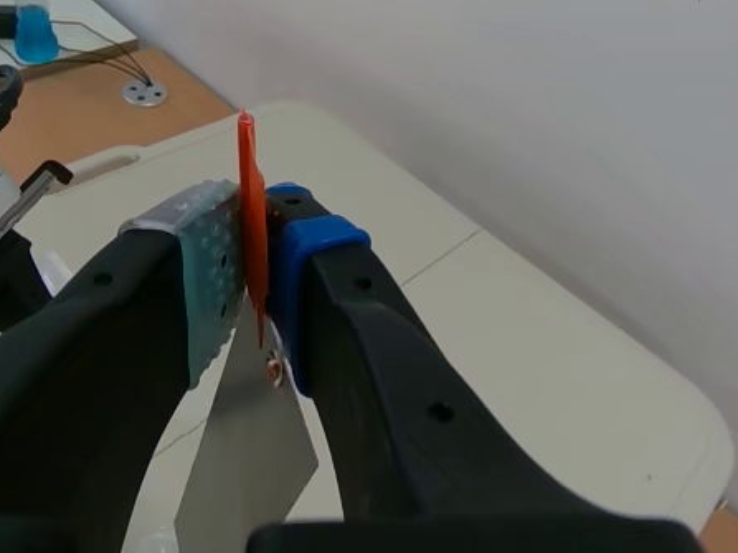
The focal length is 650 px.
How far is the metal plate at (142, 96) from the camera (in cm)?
108.3
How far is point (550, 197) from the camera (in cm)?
70.3
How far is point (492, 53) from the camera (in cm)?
68.7
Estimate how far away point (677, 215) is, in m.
0.609
